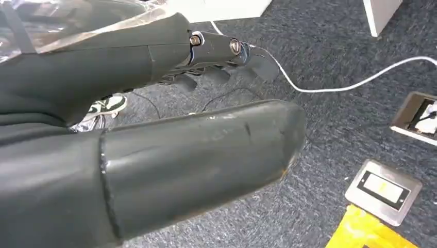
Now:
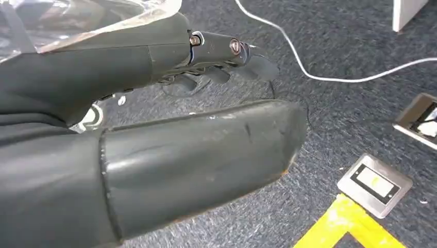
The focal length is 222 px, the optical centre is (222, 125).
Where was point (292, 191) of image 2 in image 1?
[301, 208]
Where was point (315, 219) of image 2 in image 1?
[329, 236]
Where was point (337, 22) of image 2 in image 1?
[318, 36]
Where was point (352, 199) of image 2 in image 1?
[363, 209]
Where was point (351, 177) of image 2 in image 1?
[357, 186]
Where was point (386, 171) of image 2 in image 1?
[392, 175]
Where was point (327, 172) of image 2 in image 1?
[333, 184]
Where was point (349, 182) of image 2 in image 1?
[357, 191]
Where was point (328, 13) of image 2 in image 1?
[308, 29]
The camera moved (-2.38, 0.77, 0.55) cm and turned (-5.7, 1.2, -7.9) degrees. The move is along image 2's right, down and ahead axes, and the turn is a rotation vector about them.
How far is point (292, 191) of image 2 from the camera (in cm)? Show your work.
Same point in image 1: (301, 208)
Lens distortion: small
Without the rotation = (301, 208) rotated by (5.7, -1.2, 7.9) degrees = (283, 192)
Shift in x = 283 - 292 = -9 px, too small to triangulate
Depth by eye ~ 60.8 cm
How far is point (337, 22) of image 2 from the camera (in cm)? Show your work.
Same point in image 1: (318, 36)
Lens distortion: small
Without the rotation = (318, 36) rotated by (5.7, -1.2, 7.9) degrees = (330, 25)
Shift in x = 330 - 337 = -7 px, too small to triangulate
Depth by eye ~ 74.2 cm
